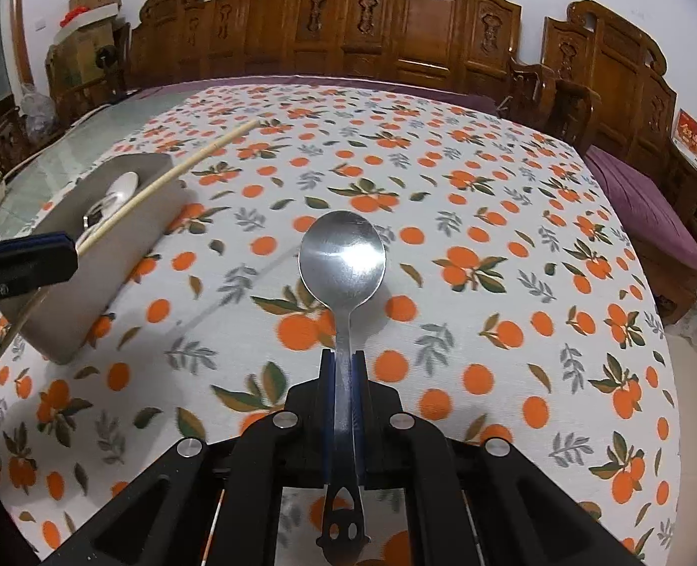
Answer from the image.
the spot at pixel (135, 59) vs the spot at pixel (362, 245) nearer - The spot at pixel (362, 245)
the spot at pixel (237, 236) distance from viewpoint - 24 centimetres
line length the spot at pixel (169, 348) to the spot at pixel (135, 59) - 212 centimetres
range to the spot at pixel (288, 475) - 7 centimetres
